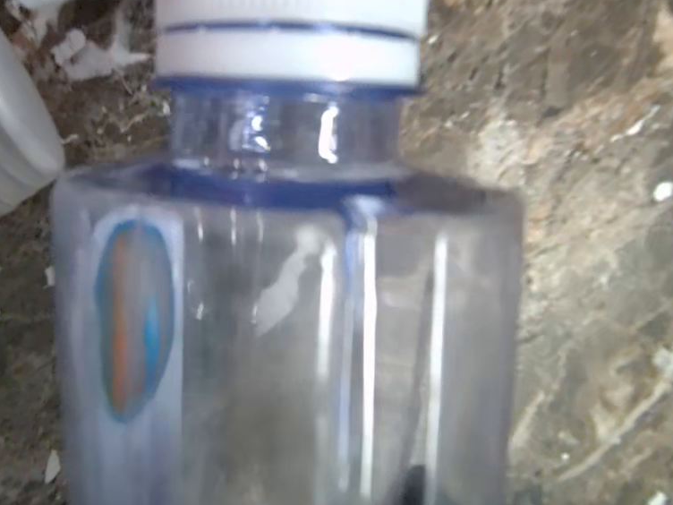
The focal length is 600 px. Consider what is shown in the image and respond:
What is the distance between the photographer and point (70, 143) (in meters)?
0.132

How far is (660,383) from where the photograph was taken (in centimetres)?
16.9

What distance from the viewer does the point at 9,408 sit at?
0.451ft

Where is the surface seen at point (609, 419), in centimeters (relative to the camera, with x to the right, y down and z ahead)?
(6.5, 3.7, 16.8)

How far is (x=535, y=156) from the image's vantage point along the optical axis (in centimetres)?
15.6

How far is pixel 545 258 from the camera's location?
0.159m

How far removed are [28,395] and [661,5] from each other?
0.179 meters

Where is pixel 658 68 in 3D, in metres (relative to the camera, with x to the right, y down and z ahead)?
(0.080, -0.045, 0.160)

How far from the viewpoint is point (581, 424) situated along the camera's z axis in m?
0.166

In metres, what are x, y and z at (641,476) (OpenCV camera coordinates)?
(0.073, 0.050, 0.171)

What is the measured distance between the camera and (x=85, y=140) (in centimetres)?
13.3

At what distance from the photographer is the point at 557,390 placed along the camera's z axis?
16.4cm

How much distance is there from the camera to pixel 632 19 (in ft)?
0.515
